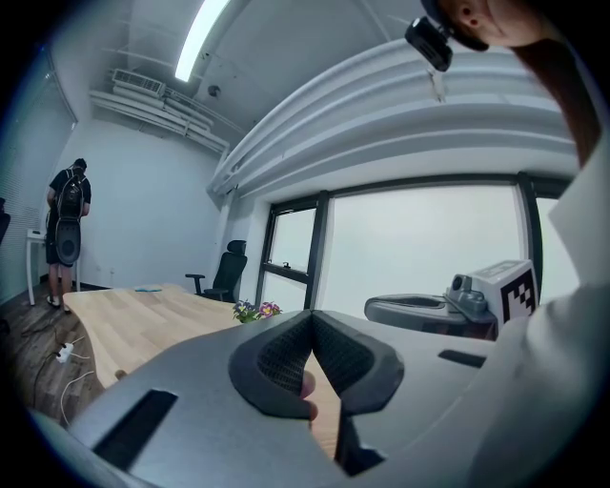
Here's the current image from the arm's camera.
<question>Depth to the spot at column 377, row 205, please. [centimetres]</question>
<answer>113.1</answer>
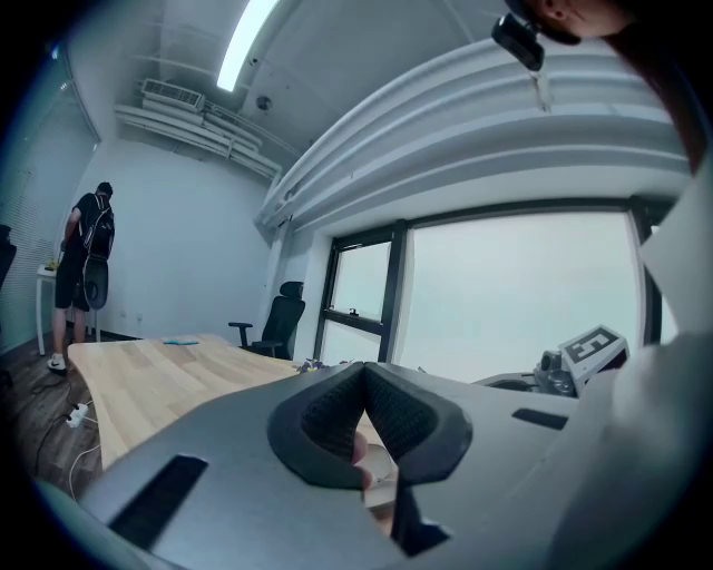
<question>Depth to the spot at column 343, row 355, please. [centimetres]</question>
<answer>157.5</answer>
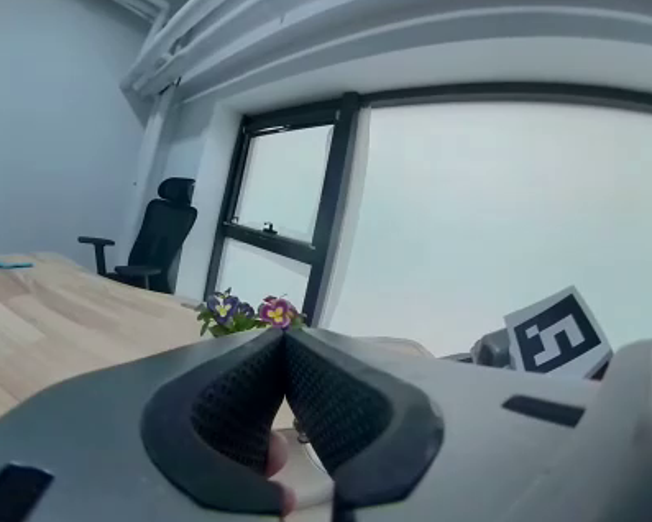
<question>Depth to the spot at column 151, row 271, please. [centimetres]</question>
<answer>104.7</answer>
